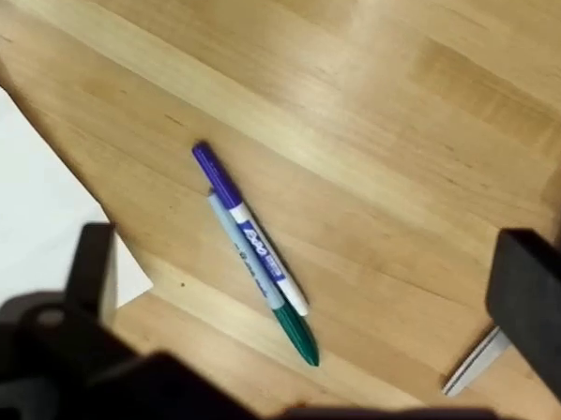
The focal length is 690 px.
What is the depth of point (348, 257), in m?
0.452
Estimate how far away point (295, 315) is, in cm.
46.1
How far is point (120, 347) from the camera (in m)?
0.107
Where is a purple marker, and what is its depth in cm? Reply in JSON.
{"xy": [222, 186], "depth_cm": 43.6}
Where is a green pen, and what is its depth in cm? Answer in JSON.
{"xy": [289, 319], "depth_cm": 46.0}
